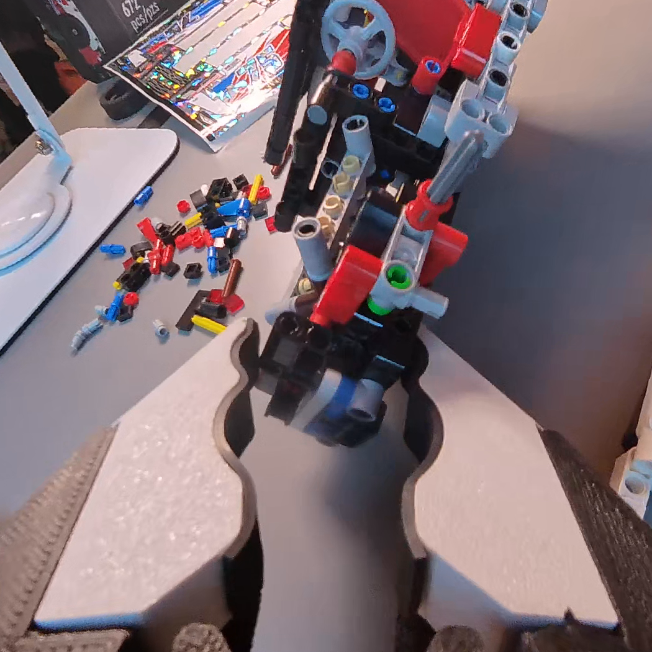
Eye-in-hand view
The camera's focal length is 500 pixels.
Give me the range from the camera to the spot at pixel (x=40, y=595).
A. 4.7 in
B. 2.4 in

B. 2.4 in

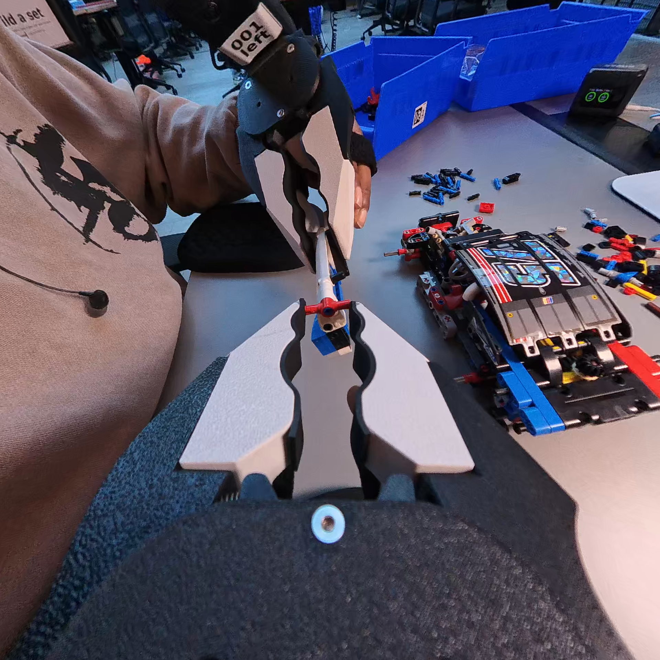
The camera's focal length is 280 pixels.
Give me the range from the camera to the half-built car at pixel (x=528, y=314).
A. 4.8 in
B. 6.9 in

B. 6.9 in

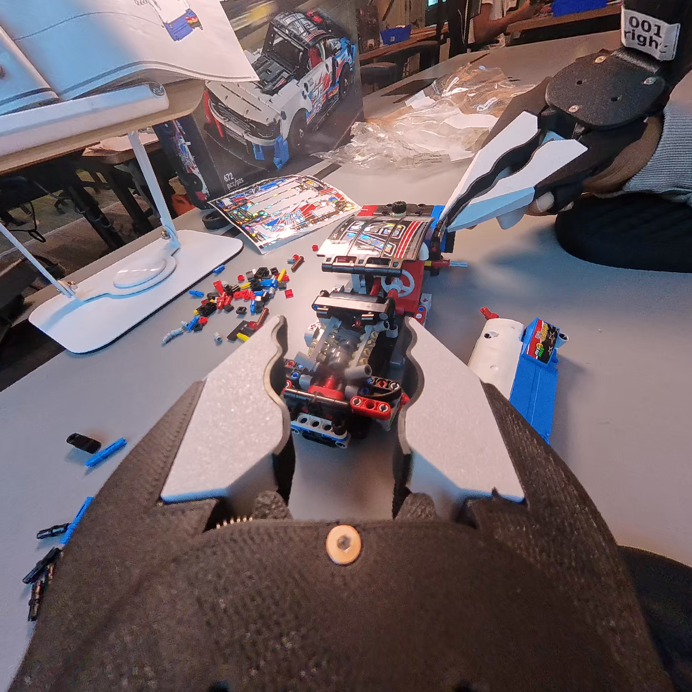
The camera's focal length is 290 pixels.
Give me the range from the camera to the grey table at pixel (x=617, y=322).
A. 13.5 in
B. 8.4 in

B. 8.4 in

